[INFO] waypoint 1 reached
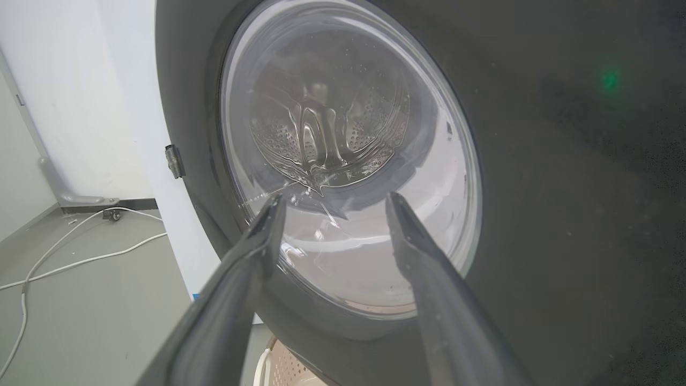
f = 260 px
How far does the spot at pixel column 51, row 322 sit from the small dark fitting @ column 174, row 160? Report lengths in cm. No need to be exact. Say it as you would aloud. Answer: Sixty-eight centimetres.
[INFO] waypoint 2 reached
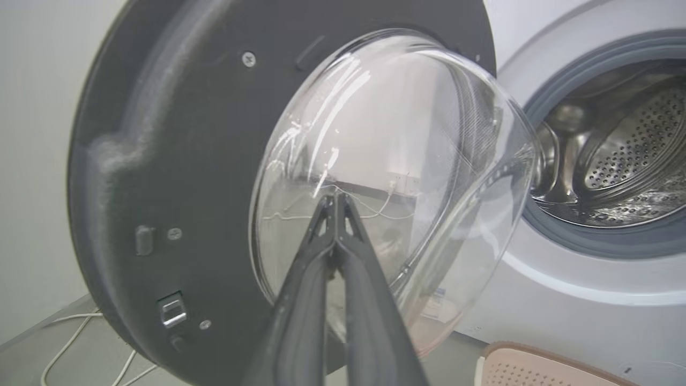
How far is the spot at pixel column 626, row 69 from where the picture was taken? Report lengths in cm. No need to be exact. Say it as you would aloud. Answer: Thirty-three centimetres.
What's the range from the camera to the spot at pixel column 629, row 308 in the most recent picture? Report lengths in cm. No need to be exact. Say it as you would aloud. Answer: Forty-two centimetres.
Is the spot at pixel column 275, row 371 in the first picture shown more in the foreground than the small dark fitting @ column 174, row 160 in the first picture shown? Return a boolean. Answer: False
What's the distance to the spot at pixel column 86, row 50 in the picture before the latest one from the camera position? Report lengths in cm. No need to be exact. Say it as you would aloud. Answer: Seventy-seven centimetres.
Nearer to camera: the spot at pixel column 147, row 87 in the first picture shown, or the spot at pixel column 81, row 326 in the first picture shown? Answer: The spot at pixel column 147, row 87 in the first picture shown.
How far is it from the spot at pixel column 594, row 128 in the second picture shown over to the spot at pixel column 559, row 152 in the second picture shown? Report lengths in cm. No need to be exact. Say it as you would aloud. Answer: Ten centimetres.
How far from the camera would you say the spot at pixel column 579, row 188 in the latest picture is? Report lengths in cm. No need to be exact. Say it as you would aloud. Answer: Seventy-three centimetres.
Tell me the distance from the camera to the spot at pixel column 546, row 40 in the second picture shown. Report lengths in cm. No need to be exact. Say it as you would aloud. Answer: Thirty-six centimetres.
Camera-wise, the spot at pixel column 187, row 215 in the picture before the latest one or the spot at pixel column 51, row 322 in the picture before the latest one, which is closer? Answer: The spot at pixel column 187, row 215 in the picture before the latest one.
